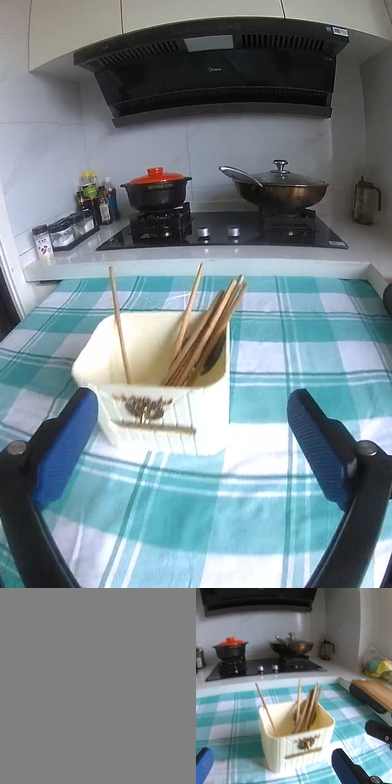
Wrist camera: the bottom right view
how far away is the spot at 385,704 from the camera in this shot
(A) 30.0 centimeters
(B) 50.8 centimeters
(B)

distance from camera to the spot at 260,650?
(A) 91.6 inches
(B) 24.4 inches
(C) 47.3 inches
(C)

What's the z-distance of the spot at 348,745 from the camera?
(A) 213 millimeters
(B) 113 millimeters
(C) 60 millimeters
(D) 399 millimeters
(D)

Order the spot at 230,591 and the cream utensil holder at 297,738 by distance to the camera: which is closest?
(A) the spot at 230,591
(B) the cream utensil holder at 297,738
(B)

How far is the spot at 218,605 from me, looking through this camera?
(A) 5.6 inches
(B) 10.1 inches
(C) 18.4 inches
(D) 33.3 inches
(D)

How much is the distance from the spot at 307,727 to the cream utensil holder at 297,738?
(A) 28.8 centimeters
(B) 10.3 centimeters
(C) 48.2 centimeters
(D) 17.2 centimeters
(B)

